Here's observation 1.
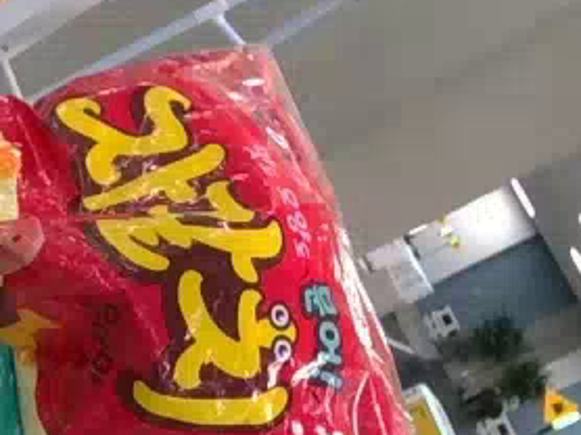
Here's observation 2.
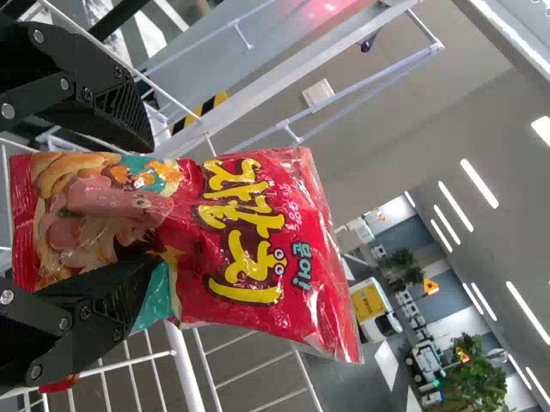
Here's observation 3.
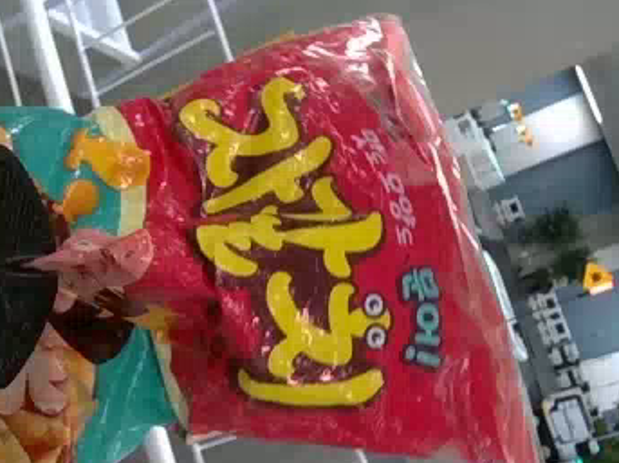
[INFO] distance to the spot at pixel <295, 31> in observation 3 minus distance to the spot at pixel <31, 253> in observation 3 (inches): 51
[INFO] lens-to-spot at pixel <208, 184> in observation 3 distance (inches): 9
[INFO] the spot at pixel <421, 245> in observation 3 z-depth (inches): 8
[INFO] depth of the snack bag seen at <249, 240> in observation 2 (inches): 8
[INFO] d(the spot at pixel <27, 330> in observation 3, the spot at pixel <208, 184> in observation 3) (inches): 3
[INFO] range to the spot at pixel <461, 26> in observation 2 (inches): 50
